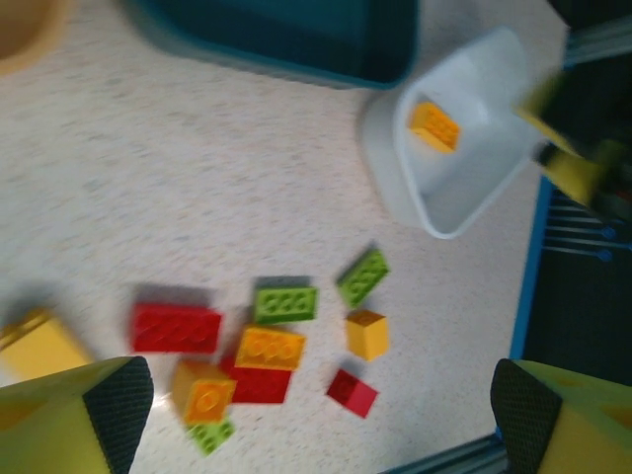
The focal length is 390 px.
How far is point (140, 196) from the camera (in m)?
0.274
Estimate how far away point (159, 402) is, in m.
0.297
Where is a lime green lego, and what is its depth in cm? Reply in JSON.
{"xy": [277, 305], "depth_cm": 34.0}
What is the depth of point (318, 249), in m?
0.376
